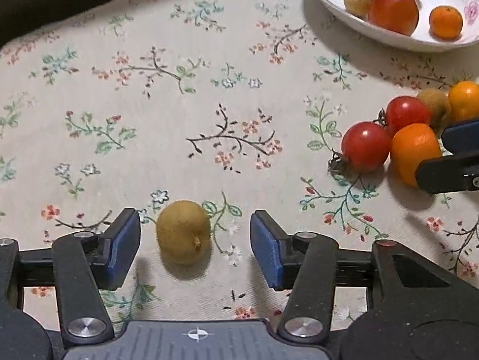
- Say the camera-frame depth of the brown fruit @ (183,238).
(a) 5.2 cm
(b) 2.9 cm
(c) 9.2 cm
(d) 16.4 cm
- (d) 16.4 cm
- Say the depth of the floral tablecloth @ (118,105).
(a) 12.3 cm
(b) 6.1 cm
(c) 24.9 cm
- (c) 24.9 cm
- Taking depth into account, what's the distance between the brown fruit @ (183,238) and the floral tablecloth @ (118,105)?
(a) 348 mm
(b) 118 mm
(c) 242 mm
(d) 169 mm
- (b) 118 mm
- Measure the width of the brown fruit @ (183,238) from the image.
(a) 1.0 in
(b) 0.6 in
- (a) 1.0 in
